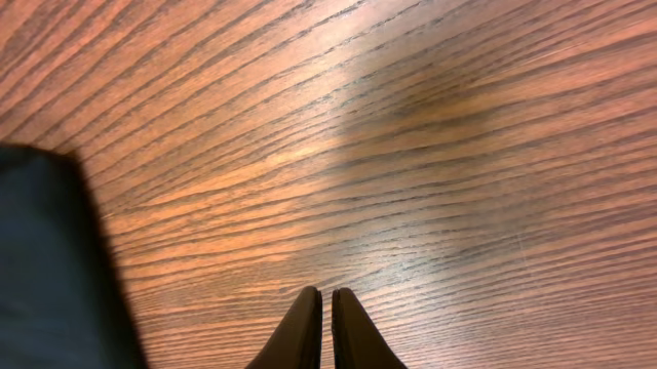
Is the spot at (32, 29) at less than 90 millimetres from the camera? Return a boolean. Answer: false
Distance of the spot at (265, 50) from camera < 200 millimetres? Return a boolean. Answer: true
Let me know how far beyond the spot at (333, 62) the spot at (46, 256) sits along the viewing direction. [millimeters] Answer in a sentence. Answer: Subtracting the depth of the spot at (333, 62) from that of the spot at (46, 256) gives 63 millimetres.
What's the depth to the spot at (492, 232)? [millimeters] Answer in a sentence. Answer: The spot at (492, 232) appears at a camera distance of 153 millimetres.
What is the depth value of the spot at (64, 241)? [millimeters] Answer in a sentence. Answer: Judging by eye, the spot at (64, 241) is 196 millimetres from the camera.
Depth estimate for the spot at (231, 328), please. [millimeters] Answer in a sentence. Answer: The estimated depth of the spot at (231, 328) from the camera is 209 millimetres.
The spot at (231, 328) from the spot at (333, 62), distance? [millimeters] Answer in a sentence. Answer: From the spot at (231, 328) to the spot at (333, 62) it is 170 millimetres.
